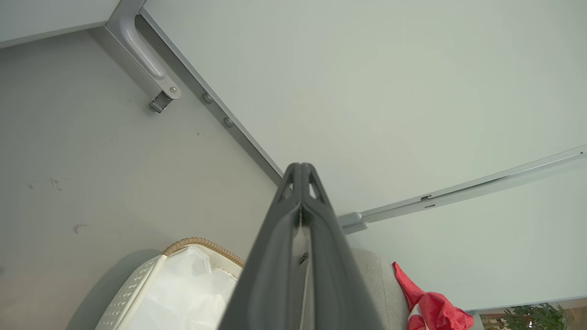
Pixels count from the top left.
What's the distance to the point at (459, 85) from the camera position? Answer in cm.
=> Approximately 56.6cm.
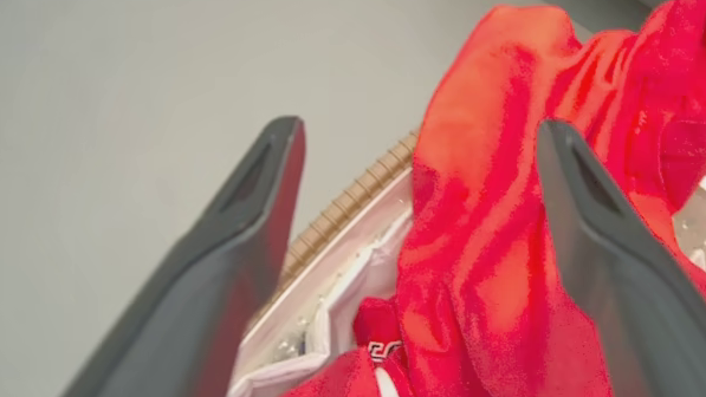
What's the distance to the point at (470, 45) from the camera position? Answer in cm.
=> Approximately 25.6cm.
